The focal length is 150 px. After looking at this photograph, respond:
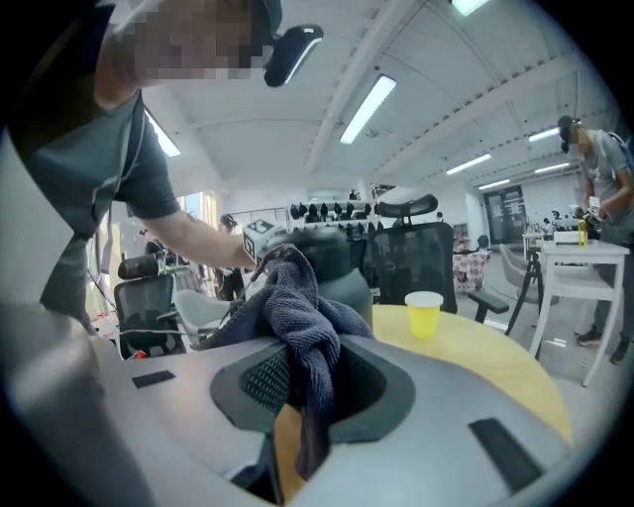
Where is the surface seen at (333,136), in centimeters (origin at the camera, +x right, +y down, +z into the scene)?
(30.7, -233.6, 237.2)

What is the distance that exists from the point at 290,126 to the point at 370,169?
9.268ft

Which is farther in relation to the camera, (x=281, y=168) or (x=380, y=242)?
(x=281, y=168)

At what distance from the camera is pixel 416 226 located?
805mm

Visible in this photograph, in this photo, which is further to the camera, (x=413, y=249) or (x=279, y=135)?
(x=279, y=135)

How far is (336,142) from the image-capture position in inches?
100.75

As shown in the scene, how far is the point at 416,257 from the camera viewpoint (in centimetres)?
79.5

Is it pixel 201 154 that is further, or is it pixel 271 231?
pixel 201 154

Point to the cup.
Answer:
[423, 314]

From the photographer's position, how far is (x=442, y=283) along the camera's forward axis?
2.339 feet

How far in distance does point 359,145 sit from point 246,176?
8.853 ft

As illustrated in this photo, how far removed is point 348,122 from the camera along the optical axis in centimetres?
202.7

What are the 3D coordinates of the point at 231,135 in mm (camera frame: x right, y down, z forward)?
(-1368, -1966, 1777)

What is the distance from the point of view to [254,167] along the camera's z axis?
2.88 metres

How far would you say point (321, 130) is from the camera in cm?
216.9

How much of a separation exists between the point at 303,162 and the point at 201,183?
233.1 cm

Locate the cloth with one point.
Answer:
(298, 308)

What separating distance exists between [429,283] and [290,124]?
2.81 metres

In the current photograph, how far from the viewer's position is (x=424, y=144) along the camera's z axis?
264.0 centimetres
